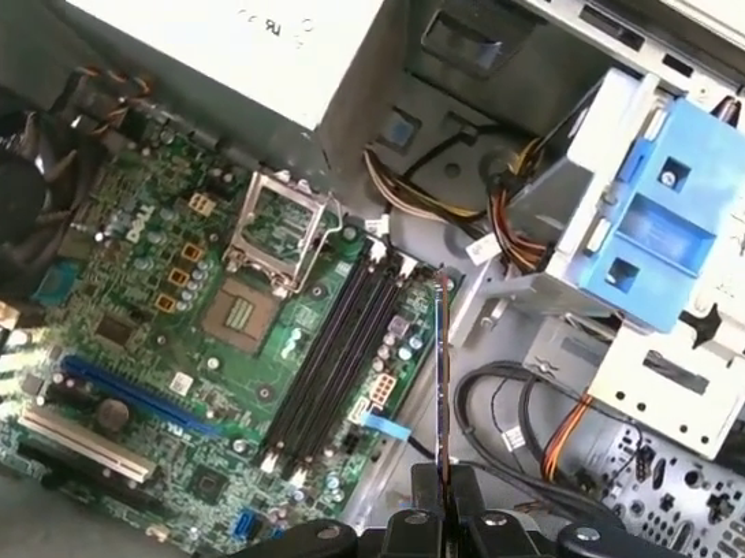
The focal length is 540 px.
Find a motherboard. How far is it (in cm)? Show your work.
Pixel: (208, 361)
Opposite edges: (130, 524), (304, 186)
Apparent span = √((304 − 130)² + (524 − 186)²) = 380 px
Real span ≈ 25.0 cm
Distance = focal length × real span / apparent span = 540 × 25.0 / 380 = 35.5 cm
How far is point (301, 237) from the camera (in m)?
0.352
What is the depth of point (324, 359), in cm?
35.1
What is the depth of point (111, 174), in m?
0.345
